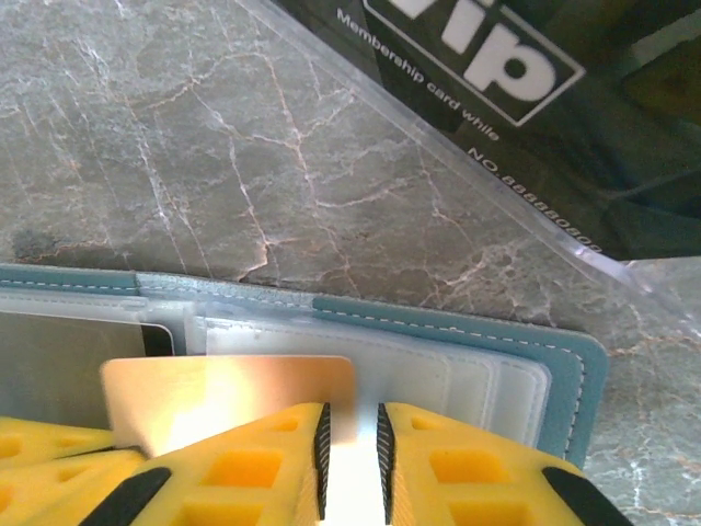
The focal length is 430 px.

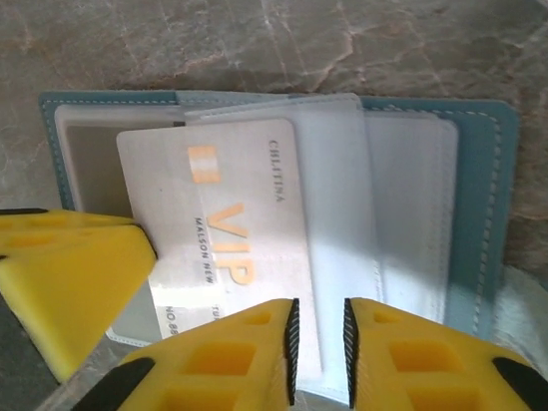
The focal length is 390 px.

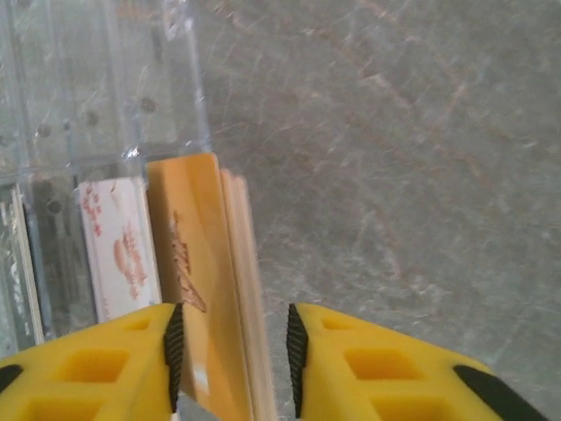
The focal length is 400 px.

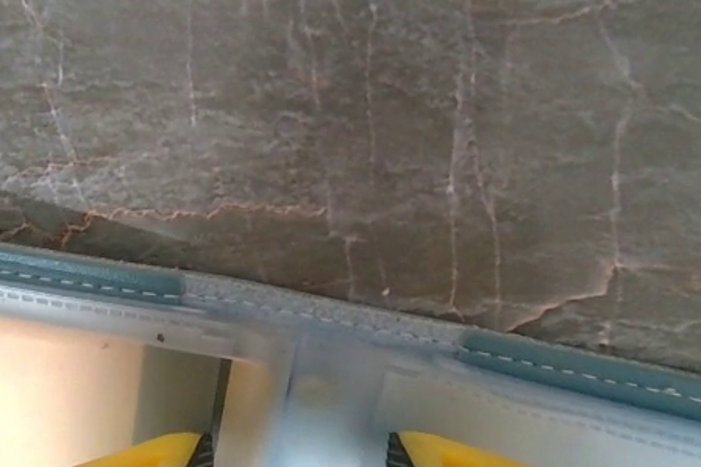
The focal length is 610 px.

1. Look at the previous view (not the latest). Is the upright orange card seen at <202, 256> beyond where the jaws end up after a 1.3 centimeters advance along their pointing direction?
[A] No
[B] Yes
B
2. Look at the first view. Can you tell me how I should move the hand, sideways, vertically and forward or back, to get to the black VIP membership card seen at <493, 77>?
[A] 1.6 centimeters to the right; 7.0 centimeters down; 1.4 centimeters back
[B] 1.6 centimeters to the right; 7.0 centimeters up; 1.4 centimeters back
B
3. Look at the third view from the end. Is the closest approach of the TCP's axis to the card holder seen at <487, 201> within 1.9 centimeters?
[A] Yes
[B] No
B
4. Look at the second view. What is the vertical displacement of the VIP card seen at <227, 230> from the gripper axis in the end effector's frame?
0.3 centimeters up.
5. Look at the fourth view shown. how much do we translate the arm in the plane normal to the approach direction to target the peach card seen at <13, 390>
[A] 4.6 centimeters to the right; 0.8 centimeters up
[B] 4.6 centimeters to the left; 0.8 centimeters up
B
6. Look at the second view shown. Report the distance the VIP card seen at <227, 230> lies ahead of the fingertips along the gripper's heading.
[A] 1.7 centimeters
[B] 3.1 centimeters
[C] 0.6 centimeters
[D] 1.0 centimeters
B
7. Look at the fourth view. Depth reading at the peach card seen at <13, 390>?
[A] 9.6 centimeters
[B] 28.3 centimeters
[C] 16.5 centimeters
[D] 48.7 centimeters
A
